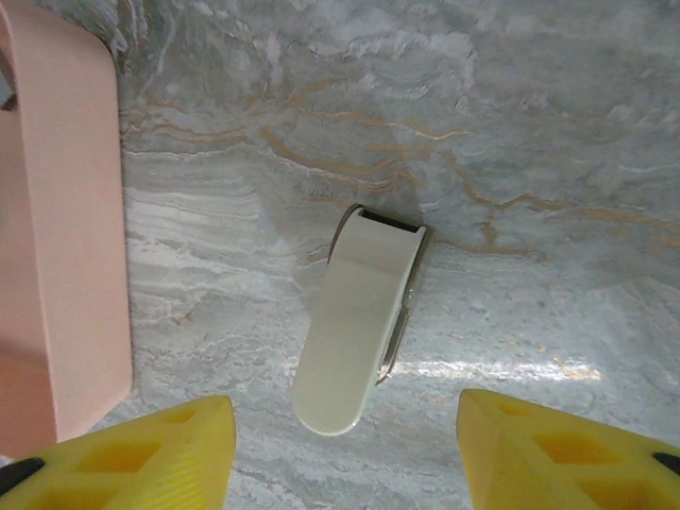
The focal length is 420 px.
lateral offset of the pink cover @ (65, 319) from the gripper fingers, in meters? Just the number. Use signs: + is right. -0.103
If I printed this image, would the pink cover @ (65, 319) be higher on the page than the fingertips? yes
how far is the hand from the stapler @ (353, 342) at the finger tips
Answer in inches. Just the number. 1.0
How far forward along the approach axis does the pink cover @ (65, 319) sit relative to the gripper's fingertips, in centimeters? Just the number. 5.9
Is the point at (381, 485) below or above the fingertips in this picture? below
